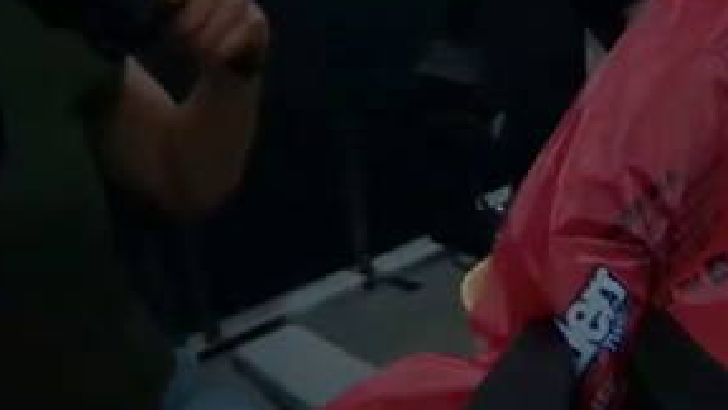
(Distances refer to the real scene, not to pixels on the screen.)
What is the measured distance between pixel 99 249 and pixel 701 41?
0.704 m

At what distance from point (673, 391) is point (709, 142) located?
0.129ft

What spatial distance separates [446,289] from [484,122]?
76.37 inches

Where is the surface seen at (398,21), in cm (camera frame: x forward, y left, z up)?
(247.2, -11.0, 55.0)

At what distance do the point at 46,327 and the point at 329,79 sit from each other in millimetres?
1807

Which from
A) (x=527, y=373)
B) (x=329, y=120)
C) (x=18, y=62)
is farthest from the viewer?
(x=329, y=120)

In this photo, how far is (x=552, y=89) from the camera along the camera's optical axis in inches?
28.49

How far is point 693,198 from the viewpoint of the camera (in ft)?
0.333

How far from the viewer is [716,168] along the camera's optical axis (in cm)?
10.2

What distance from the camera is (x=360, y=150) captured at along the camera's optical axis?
2574 mm

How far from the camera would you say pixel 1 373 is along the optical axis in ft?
2.281

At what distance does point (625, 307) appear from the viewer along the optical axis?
0.313ft

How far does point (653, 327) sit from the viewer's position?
3.72 inches

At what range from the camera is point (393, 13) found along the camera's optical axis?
245.6 cm

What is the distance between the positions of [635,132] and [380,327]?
235.3cm

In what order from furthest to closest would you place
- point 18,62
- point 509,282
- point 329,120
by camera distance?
point 329,120 → point 18,62 → point 509,282

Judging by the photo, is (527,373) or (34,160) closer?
(527,373)

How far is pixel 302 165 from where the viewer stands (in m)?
2.525

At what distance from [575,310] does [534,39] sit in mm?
646

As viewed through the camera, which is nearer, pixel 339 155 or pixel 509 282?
pixel 509 282

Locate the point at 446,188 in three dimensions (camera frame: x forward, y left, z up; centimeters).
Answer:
(70.8, -7.3, 1.4)

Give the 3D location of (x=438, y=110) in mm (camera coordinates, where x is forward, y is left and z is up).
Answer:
(684, -64, 79)

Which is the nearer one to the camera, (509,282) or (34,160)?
(509,282)
